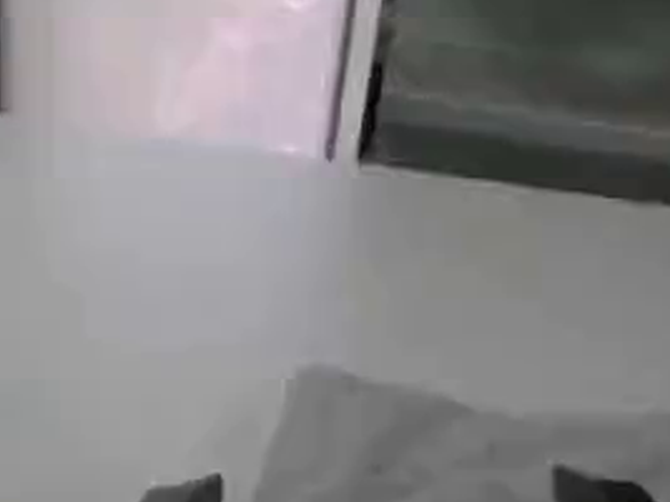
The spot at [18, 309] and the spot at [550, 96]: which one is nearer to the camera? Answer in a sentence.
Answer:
The nearer to the camera, of the spot at [18, 309] and the spot at [550, 96], is the spot at [18, 309].
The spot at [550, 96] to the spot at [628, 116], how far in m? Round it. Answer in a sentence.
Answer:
The distance of the spot at [550, 96] from the spot at [628, 116] is about 0.11 m.
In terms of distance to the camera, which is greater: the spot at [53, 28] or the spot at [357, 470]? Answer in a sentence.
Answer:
From the camera's viewpoint, the farther of the spot at [53, 28] and the spot at [357, 470] is the spot at [53, 28].
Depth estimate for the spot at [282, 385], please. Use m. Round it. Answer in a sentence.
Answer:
From the look of it, the spot at [282, 385] is 0.31 m from the camera.
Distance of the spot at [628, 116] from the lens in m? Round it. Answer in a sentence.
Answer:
The distance from the camera to the spot at [628, 116] is 1.18 m.
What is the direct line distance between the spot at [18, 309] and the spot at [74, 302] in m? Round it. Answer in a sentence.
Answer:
Taking depth into account, the spot at [18, 309] and the spot at [74, 302] are 0.02 m apart.
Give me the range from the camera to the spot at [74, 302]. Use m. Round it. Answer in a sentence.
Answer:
From the look of it, the spot at [74, 302] is 0.34 m from the camera.
